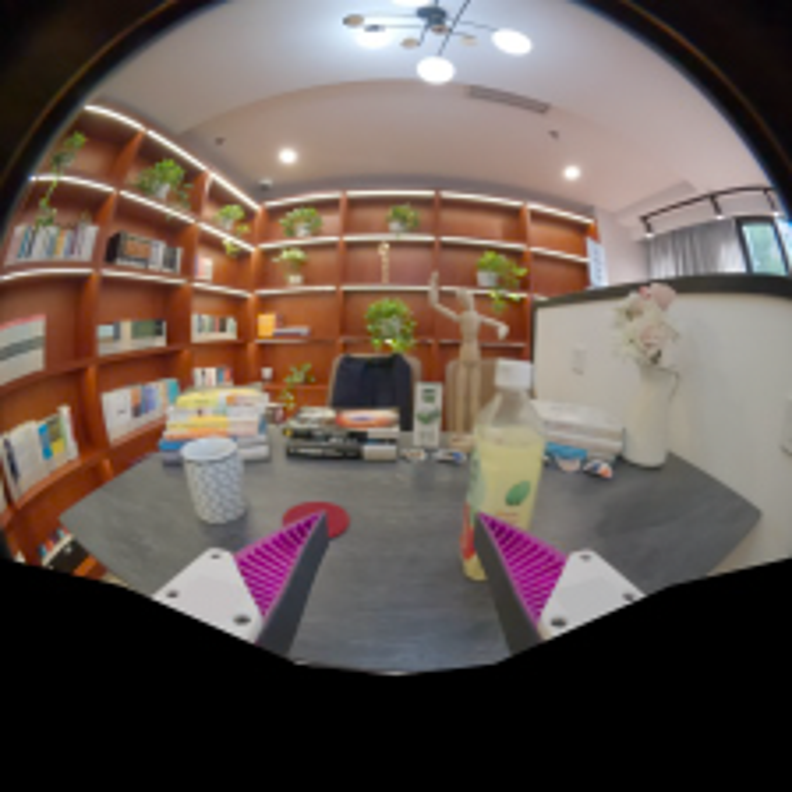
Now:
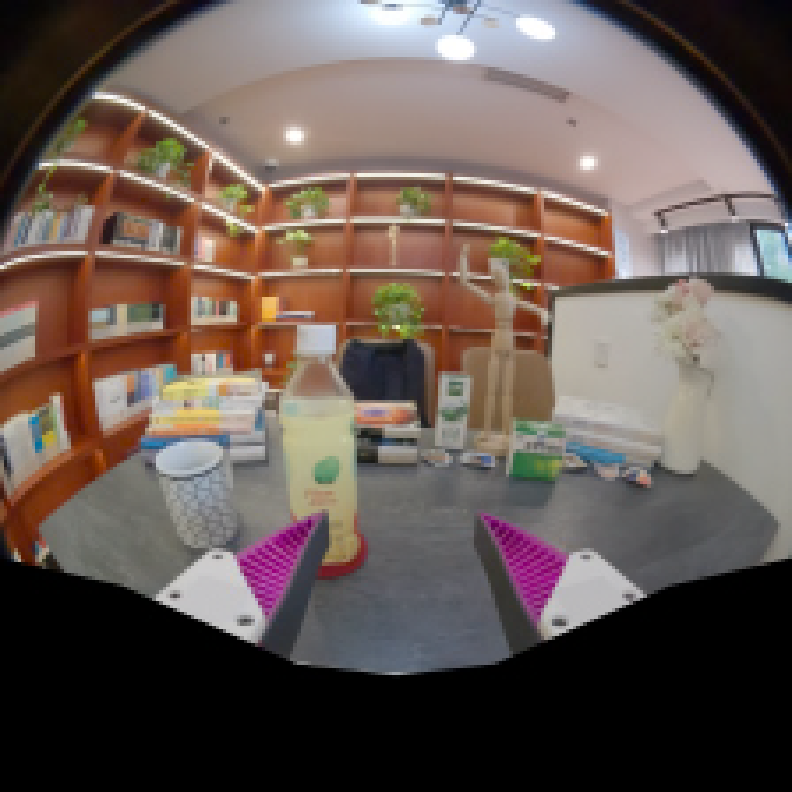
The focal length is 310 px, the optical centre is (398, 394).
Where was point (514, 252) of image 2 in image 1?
[500, 266]
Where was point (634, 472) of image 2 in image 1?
[596, 464]
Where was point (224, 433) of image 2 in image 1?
[233, 435]
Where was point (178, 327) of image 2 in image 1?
[180, 343]
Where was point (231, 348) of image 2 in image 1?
[230, 363]
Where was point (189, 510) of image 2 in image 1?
[209, 490]
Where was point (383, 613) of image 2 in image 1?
[358, 565]
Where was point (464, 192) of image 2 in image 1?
[452, 208]
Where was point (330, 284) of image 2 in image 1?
[324, 301]
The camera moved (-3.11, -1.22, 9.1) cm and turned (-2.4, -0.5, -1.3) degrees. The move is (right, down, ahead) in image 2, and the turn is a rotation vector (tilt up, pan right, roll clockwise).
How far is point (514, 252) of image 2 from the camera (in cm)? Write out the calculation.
In image 1: (500, 266)
Lens distortion: too large to triangulate
Estimated depth ≈ 207.6 cm
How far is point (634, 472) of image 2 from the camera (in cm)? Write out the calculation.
In image 1: (596, 464)
Lens distortion: too large to triangulate
Estimated depth ≈ 40.3 cm
